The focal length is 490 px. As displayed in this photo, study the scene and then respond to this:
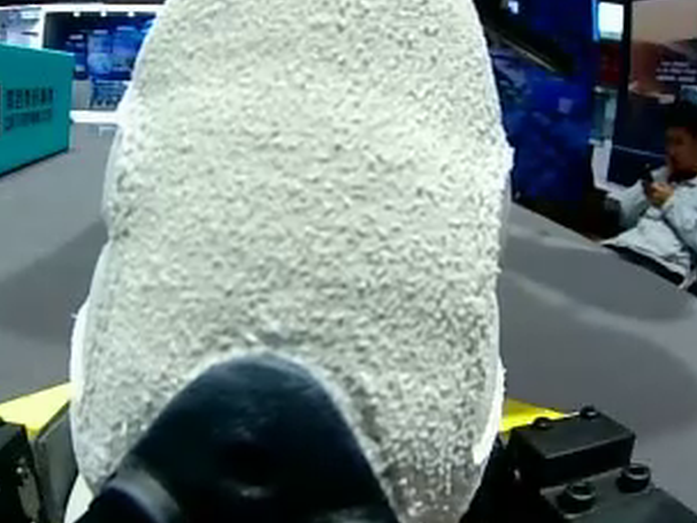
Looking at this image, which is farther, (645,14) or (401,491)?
(645,14)

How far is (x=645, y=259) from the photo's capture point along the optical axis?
160.6 centimetres

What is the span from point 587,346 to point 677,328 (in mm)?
93

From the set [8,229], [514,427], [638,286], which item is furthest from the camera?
[638,286]

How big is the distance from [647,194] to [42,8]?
221.78 inches

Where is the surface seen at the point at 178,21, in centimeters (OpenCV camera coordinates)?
(-2.4, -3.4, 6.0)

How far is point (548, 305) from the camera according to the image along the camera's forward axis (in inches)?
10.97

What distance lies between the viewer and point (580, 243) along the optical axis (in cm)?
44.7

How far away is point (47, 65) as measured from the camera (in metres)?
0.48

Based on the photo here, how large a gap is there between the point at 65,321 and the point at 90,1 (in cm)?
553.6

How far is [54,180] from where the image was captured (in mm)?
420

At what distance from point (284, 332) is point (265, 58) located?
3.5 cm

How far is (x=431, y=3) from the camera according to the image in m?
0.06

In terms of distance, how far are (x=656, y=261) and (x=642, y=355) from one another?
1675mm

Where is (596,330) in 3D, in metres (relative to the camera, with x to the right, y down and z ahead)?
(0.142, 0.041, 0.250)

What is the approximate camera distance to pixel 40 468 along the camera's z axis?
0.231ft

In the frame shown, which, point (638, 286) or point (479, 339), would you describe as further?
point (638, 286)

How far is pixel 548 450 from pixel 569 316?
8.67 inches

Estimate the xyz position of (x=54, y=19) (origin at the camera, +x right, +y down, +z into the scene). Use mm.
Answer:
(-3216, -2648, 4177)

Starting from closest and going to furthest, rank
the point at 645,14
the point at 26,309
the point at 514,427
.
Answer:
1. the point at 514,427
2. the point at 26,309
3. the point at 645,14

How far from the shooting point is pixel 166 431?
0.05 m

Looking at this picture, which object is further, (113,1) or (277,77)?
(113,1)

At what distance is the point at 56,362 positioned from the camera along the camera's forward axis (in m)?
0.15
